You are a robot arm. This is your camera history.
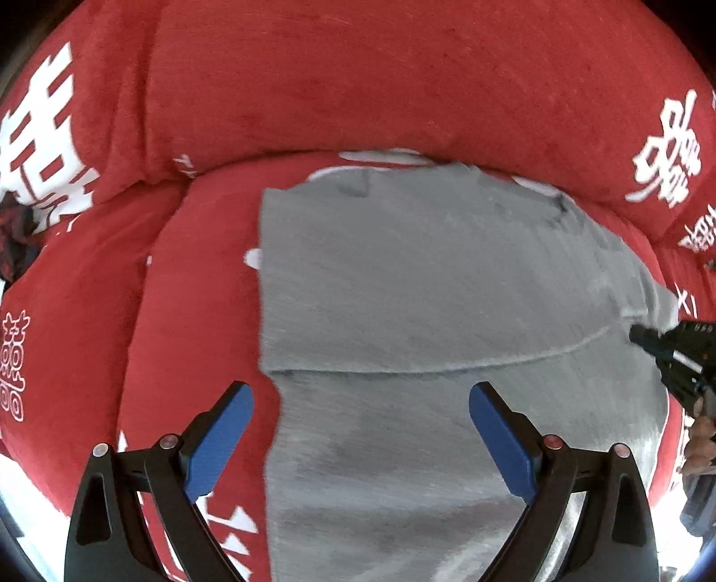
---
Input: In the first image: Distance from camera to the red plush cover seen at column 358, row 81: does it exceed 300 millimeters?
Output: No
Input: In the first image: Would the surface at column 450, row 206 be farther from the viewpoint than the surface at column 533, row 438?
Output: Yes
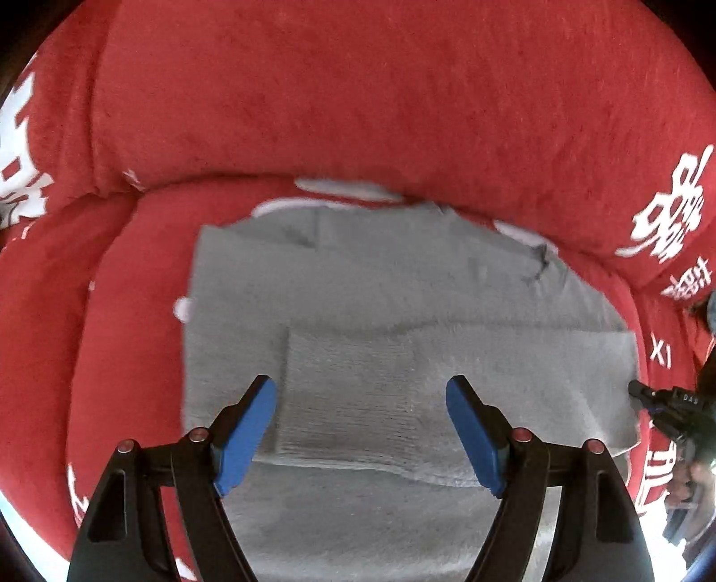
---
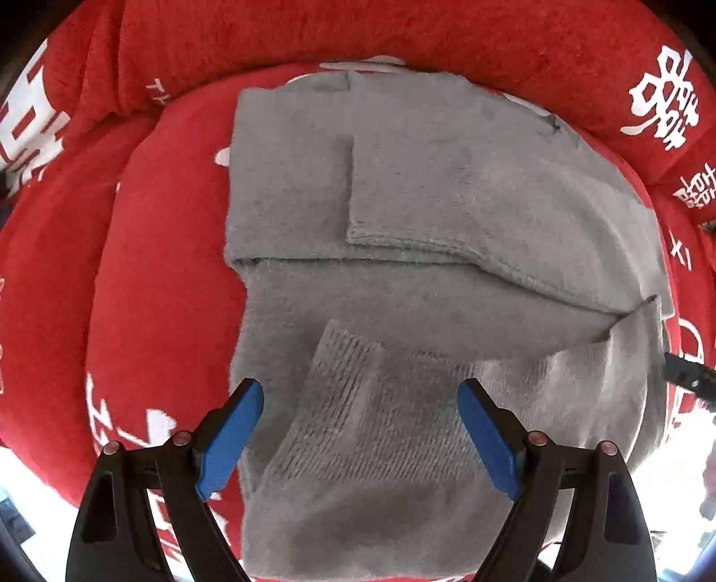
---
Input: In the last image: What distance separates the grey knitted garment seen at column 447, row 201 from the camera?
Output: 156 millimeters
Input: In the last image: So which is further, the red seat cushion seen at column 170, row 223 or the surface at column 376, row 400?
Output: The red seat cushion seen at column 170, row 223
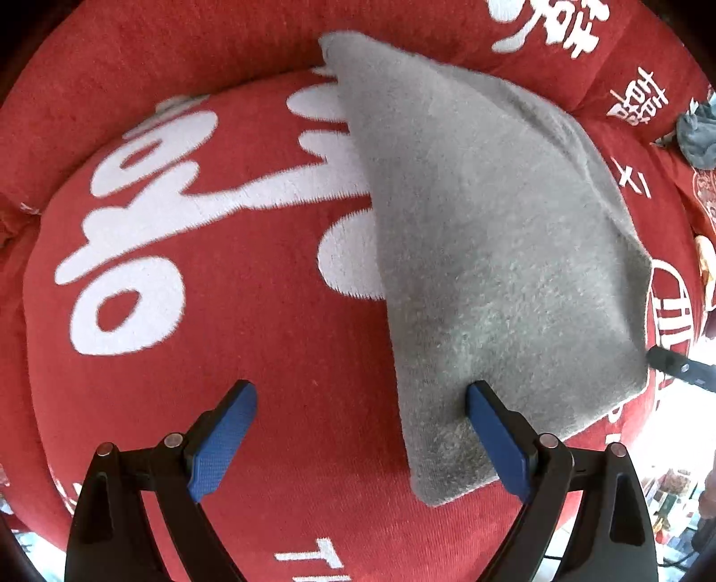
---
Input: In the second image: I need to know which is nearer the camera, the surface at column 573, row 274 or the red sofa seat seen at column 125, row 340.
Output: The red sofa seat seen at column 125, row 340
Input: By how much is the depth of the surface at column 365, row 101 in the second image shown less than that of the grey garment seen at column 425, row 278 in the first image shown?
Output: 68 millimeters
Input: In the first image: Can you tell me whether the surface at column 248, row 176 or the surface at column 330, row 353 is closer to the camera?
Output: The surface at column 330, row 353
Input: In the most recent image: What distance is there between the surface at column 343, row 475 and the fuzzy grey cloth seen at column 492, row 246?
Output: 137 millimeters
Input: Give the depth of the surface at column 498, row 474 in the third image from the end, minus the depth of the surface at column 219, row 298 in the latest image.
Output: -72 millimeters
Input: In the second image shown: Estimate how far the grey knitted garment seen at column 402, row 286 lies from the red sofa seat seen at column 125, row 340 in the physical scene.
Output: 213 millimeters
